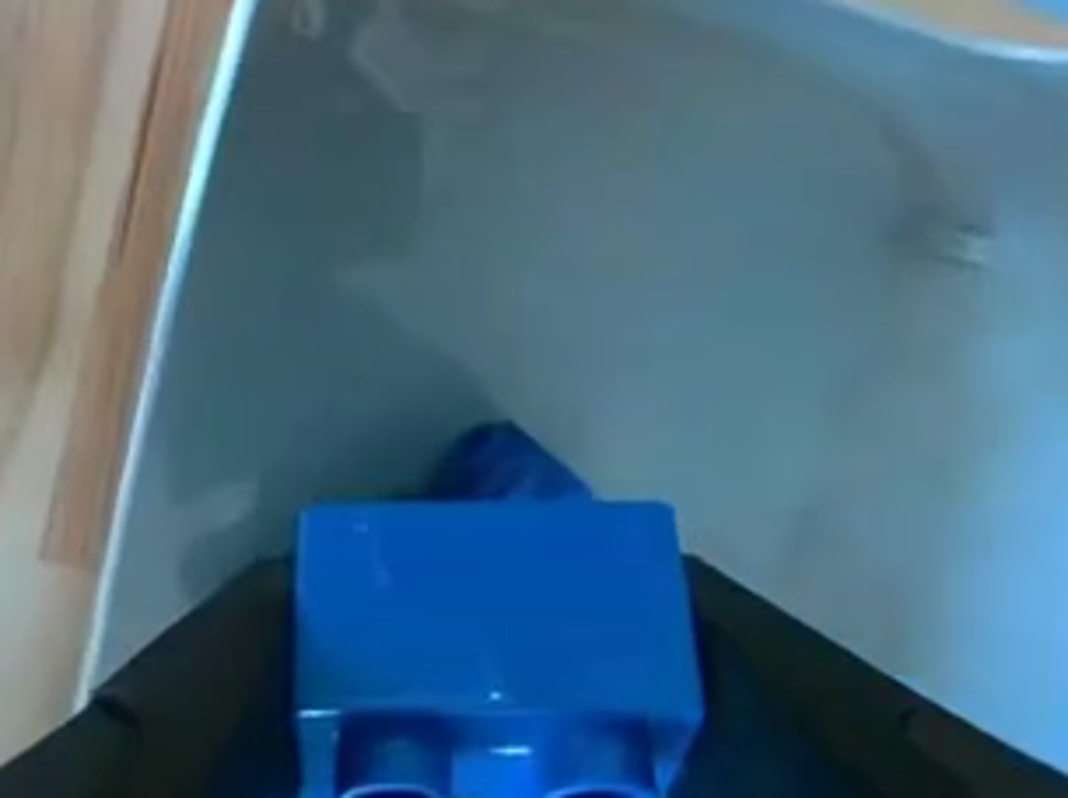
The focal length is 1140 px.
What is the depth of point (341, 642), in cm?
8.7
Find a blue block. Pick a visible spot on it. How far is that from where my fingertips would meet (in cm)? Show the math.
Where the fingertips would meet: at (480, 617), depth ≈ 11.0 cm
Blue block: at (498, 698), depth ≈ 8.4 cm
Forward = object depth − fingertip depth = 8.4 − 11.0 = -2.6 cm
Right of the fingertips ≈ -0.1 cm
Down from the fingertips ≈ 0.2 cm
Straight-line distance = √(forward² + right² + down²) = √((-2.6)² + (-0.1)² + 0.2²) = 2.6 cm
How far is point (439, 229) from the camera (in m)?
0.184
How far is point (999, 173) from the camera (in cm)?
18.0
